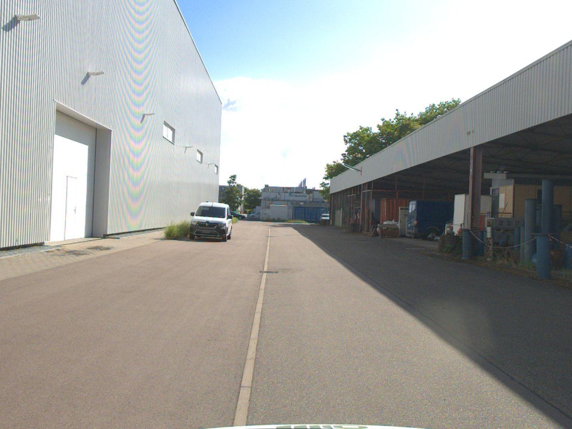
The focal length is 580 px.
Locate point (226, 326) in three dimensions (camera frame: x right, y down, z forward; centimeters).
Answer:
(-79, 143, 771)

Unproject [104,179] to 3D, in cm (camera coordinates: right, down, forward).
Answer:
(-773, -142, 2463)

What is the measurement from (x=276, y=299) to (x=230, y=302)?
96 cm

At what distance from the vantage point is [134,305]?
8.95m

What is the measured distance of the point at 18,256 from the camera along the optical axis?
1472cm

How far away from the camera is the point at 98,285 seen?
10.8 metres

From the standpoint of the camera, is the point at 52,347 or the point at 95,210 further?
the point at 95,210

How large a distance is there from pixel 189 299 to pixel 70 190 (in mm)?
13755

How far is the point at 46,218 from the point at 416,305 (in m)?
12.7

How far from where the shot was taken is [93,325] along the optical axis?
23.8 feet

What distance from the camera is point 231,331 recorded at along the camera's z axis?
7.38m

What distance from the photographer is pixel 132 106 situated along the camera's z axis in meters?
27.9

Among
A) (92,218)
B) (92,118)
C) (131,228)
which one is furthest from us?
(131,228)

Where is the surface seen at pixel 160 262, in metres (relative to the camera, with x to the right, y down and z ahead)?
(-3.49, 1.27, 16.12)

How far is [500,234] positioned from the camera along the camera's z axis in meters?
20.5

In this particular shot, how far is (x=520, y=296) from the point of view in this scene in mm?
10919

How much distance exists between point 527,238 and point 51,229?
577 inches

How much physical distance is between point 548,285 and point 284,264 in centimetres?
781

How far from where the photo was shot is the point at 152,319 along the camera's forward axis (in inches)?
312

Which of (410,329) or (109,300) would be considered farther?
(109,300)

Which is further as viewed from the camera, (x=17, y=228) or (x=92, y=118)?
(x=92, y=118)

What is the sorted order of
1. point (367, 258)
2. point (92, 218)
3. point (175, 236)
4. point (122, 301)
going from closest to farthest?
point (122, 301)
point (367, 258)
point (92, 218)
point (175, 236)

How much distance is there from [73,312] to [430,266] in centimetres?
1119
